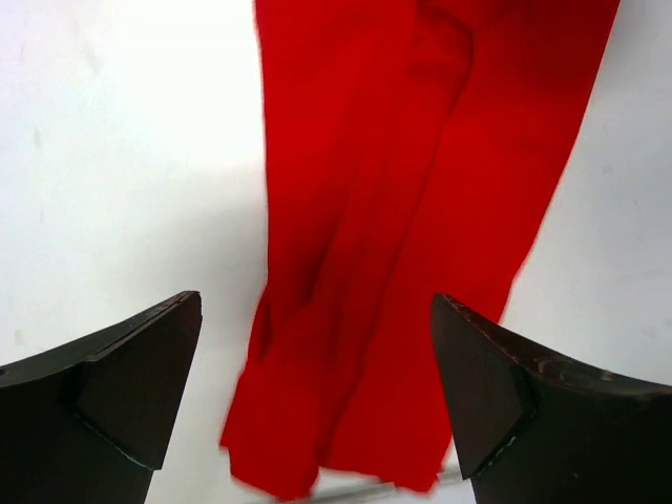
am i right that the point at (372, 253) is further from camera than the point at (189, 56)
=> yes
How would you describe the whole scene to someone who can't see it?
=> A folded or rumpled length of red cloth runs from the top of the view down toward the bottom, over a whitish surface. Two dark gripper fingers come in from the lower left and lower right, on either side of the cloth's lower end. The image is rather blurry and the pale surface is brightly lit.
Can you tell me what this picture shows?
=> A piece of bright red fabric lies on a pale surface, with two black gripper fingers reaching in from the bottom corners.
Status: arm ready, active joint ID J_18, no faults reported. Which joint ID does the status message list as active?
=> J_18
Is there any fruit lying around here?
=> No, none in view.
